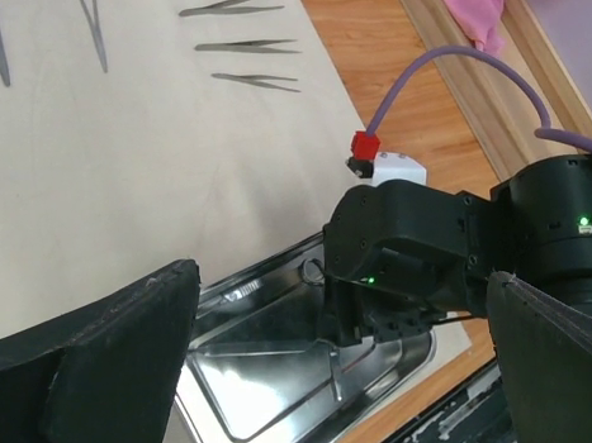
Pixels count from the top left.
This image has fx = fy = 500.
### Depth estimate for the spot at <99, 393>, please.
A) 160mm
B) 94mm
B)

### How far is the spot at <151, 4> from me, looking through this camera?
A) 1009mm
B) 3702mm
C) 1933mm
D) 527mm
D)

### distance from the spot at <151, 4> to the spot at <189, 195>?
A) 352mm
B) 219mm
B)

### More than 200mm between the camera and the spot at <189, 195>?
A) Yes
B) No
A)

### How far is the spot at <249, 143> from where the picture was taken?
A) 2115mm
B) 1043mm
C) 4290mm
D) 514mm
D)

